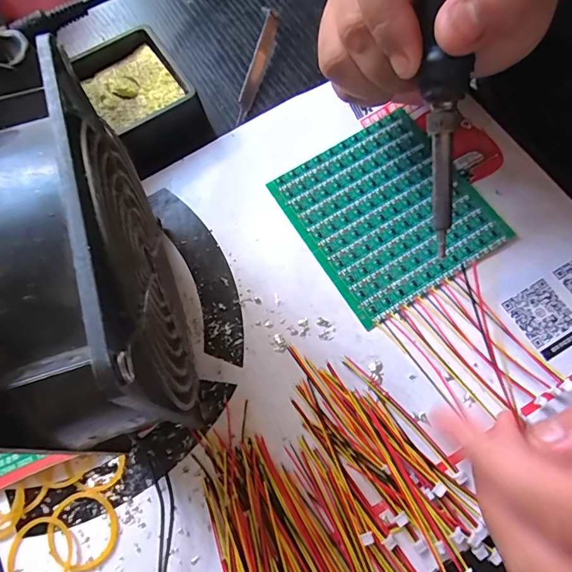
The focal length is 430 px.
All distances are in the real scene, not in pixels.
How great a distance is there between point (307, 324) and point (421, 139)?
127mm

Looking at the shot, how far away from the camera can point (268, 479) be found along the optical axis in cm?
18.8

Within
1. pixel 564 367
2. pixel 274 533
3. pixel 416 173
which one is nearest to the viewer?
pixel 274 533

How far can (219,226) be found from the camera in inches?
9.56

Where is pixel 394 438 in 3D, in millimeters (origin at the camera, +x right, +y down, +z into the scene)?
(49, 69, 195)

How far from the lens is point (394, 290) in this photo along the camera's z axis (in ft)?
0.728

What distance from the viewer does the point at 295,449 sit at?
197 millimetres

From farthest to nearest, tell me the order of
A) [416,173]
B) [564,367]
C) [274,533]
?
[416,173] > [564,367] > [274,533]

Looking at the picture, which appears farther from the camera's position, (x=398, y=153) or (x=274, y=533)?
(x=398, y=153)

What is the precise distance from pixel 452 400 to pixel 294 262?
0.338 feet

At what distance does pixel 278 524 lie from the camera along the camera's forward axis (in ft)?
0.591

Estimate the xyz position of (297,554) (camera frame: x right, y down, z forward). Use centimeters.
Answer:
(0.5, 10.9, 17.6)

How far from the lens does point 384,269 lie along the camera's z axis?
0.742 ft

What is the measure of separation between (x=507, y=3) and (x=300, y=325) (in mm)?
153

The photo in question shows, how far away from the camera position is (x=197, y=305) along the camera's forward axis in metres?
0.228

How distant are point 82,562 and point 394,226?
8.52 inches

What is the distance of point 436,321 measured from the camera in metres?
0.216

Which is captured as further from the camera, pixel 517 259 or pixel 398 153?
pixel 398 153

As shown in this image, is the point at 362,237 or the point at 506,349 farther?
the point at 362,237

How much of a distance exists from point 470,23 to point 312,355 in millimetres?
150

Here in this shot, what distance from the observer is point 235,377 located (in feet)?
0.698

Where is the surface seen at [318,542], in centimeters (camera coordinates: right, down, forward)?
(1.4, 10.7, 18.1)

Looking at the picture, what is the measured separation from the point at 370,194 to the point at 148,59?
158mm
